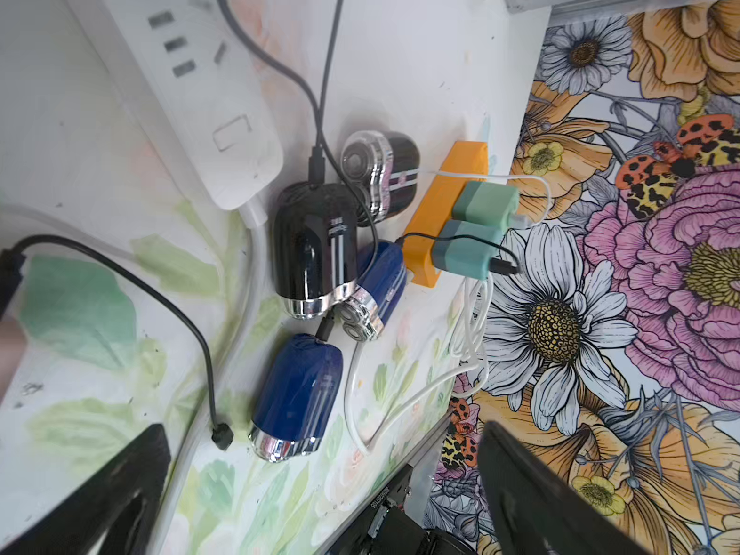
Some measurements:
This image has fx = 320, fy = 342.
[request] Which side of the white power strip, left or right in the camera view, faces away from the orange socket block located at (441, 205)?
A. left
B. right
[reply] A.
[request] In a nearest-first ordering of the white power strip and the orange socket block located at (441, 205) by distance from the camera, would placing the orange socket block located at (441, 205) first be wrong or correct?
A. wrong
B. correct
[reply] A.
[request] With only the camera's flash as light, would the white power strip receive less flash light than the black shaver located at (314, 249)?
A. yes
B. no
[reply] B.
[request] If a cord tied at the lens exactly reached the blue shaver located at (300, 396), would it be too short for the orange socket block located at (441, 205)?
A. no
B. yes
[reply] B.
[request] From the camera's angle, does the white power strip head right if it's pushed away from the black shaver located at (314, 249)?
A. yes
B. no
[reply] B.
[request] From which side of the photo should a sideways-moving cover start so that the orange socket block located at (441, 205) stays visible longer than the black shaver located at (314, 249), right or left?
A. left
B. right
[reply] A.
